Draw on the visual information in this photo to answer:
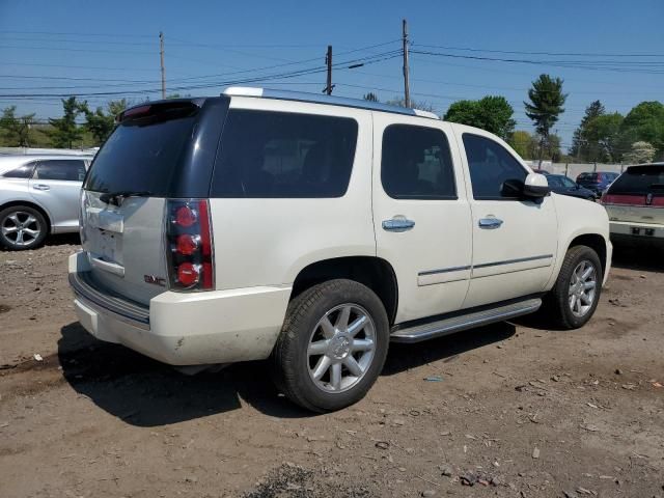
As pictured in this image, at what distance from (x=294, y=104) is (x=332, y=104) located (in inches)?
11.9

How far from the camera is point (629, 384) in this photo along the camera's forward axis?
432cm

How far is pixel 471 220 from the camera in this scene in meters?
4.31

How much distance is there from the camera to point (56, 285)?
7004 mm

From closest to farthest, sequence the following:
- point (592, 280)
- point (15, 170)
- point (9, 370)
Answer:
1. point (9, 370)
2. point (592, 280)
3. point (15, 170)

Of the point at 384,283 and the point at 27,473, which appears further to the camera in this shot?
the point at 384,283

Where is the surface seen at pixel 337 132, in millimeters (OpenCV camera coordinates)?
(36, -736, 3684)

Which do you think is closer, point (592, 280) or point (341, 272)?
point (341, 272)

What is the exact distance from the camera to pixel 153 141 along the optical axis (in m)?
3.48

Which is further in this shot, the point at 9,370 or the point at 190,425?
the point at 9,370

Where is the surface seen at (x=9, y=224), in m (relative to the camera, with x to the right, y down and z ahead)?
(-5.38, -0.41, 9.75)

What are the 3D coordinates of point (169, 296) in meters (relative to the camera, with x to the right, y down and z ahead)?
(-0.84, 0.24, 3.03)

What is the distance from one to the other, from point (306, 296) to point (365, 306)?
0.44 meters

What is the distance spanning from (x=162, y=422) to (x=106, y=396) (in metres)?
0.60

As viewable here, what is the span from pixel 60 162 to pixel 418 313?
333 inches

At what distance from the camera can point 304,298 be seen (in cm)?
344

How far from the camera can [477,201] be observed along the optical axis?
4.41m

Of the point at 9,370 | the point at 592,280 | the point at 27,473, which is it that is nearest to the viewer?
the point at 27,473

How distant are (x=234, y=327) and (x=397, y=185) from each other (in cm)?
149

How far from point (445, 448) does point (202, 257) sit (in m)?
1.72

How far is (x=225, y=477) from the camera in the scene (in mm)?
2963

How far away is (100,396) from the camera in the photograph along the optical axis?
3904 mm

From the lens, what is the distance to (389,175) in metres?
3.85
